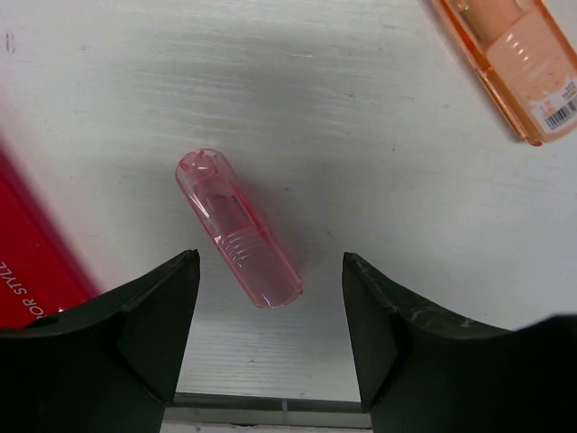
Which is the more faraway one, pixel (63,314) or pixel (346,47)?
pixel (346,47)
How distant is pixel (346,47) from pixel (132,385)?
~12.6 centimeters
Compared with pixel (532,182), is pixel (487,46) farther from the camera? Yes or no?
no
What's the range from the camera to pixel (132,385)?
~8.6 centimeters
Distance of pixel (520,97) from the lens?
~12.5 centimeters
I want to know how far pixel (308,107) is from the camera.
~13.8 centimeters
